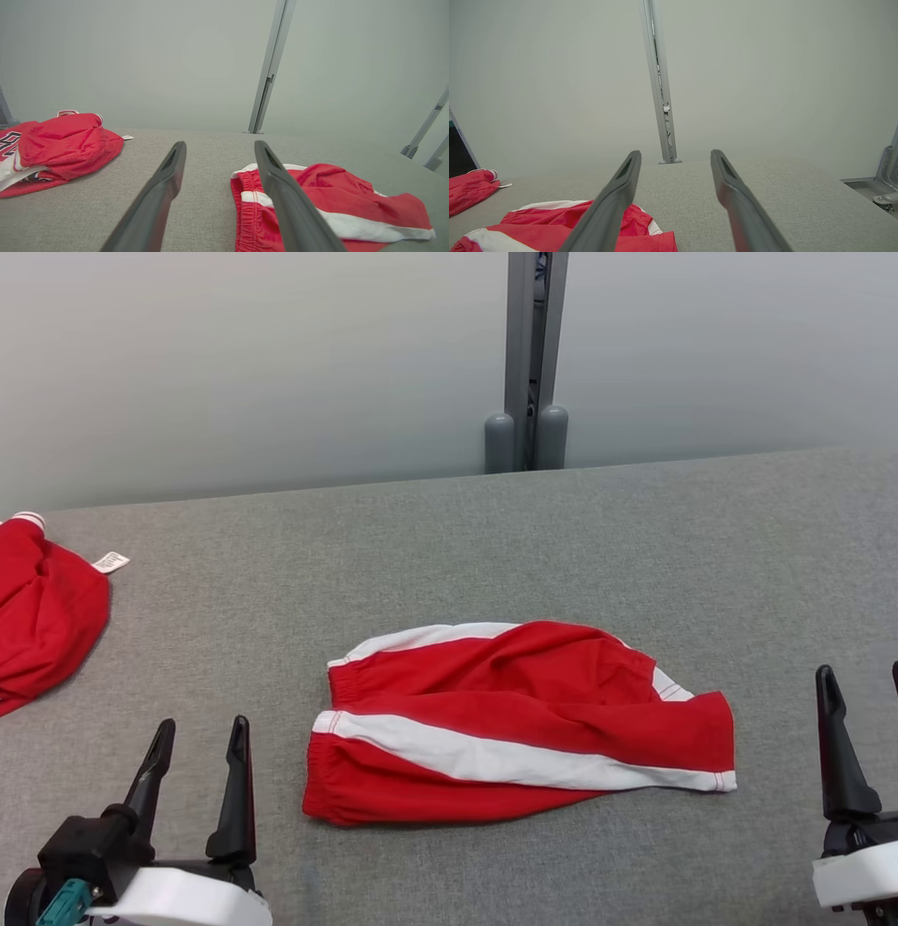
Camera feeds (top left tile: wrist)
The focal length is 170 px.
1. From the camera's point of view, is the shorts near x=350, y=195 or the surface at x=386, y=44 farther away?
The surface at x=386, y=44.
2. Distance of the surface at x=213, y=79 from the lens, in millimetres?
About 673 mm.
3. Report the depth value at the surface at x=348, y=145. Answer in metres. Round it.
About 0.52 m.
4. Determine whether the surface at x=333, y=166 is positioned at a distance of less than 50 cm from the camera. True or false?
True.
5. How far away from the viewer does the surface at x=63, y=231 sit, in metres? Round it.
About 0.18 m.
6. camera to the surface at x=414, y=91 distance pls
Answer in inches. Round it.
About 33 in.
